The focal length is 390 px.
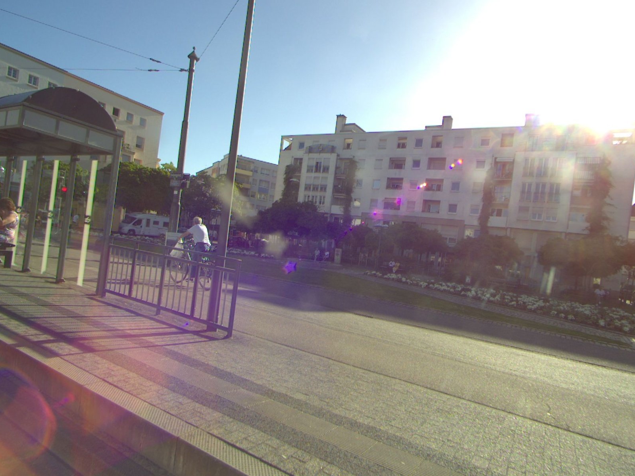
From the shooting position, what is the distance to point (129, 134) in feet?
186

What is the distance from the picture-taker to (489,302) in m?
15.2

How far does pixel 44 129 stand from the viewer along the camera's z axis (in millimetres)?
5463

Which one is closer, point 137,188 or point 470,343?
point 470,343

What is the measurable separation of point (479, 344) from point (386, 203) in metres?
49.7

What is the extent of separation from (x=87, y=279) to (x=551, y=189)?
176 feet

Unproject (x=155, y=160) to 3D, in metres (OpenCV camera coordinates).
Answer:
(-24.71, -11.46, 60.48)

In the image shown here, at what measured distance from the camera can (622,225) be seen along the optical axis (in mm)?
41650

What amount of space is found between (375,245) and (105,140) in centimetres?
3015

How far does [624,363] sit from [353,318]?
5.43 m

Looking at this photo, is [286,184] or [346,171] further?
[286,184]

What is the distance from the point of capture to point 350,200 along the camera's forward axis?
5857 centimetres

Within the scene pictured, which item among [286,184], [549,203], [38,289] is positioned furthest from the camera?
[286,184]

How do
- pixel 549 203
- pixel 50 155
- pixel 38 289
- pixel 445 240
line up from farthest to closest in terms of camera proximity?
1. pixel 445 240
2. pixel 549 203
3. pixel 50 155
4. pixel 38 289

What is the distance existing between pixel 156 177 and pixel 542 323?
4669 centimetres

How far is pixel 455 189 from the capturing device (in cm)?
5786

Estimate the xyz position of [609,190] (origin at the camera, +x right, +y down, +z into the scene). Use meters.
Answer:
(31.76, -4.90, 42.50)

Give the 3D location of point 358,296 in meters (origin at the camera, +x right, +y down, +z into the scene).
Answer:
(1.34, 1.83, 12.75)

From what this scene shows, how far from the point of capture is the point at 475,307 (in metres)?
13.9

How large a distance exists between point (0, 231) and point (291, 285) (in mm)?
8002

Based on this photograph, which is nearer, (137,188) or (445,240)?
(137,188)

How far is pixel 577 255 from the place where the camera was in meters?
26.9

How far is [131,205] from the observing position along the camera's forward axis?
45.0 metres
